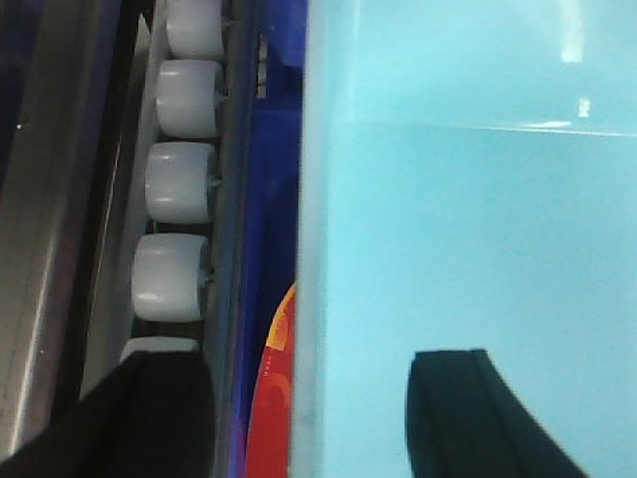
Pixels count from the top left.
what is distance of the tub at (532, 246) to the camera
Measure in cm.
Looking through the camera, the tub at (532, 246) is about 22.5 centimetres away.
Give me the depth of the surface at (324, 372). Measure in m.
Relative to the camera, the surface at (324, 372) sits at a depth of 0.238 metres.
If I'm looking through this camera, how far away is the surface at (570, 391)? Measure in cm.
The camera sees the surface at (570, 391) at a depth of 21.8 centimetres.
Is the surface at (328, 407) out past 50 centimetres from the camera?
no
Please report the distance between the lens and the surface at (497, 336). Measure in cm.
From the lens, the surface at (497, 336) is about 21.9 centimetres away.
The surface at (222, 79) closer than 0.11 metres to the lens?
no
